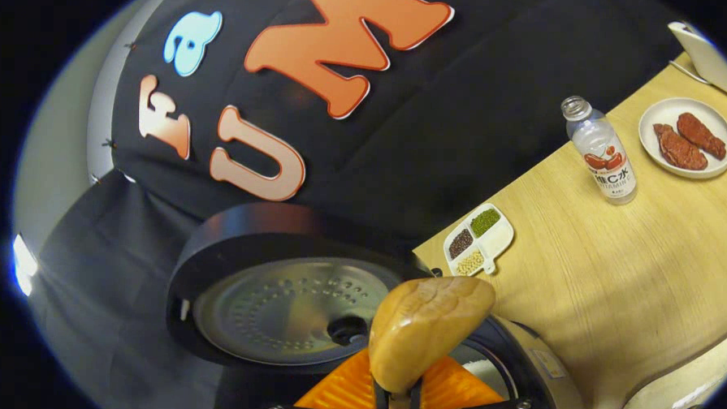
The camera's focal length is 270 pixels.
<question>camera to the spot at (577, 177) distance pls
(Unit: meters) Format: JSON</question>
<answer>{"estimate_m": 0.372}</answer>
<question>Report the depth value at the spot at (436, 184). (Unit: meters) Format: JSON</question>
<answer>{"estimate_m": 0.612}</answer>
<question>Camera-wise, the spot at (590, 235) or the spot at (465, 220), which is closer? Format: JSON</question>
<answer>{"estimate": "spot at (590, 235)"}</answer>
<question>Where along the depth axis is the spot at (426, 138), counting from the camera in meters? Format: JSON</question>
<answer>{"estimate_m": 0.540}</answer>
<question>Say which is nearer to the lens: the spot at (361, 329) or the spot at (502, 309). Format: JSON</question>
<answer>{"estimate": "spot at (361, 329)"}</answer>
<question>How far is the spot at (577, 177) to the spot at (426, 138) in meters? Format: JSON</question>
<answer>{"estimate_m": 0.334}</answer>
